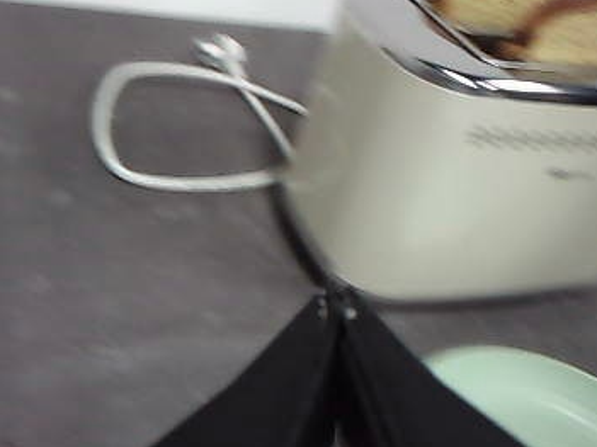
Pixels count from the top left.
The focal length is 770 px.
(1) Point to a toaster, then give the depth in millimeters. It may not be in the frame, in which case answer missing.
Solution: (494, 174), 450 mm
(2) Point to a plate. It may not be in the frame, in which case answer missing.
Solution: (568, 408)
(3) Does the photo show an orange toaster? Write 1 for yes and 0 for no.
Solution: 0
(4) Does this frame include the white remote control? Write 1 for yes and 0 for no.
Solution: 0
